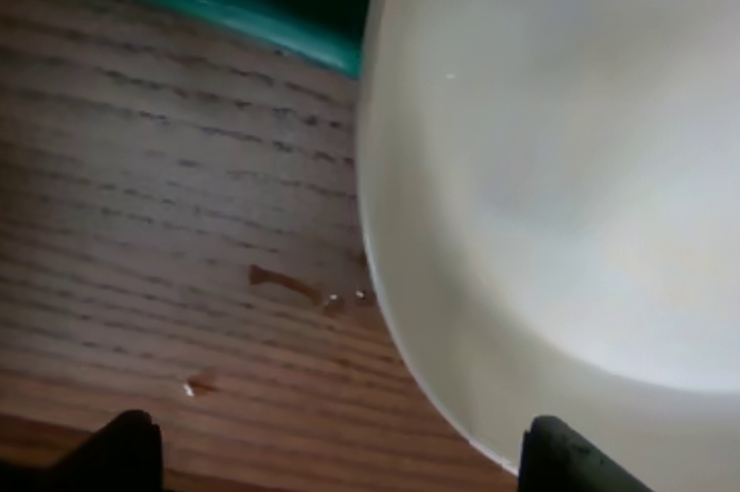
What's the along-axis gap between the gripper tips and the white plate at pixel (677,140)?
4.9 centimeters
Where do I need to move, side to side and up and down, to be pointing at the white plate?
right 6.5 centimeters, up 2.9 centimeters
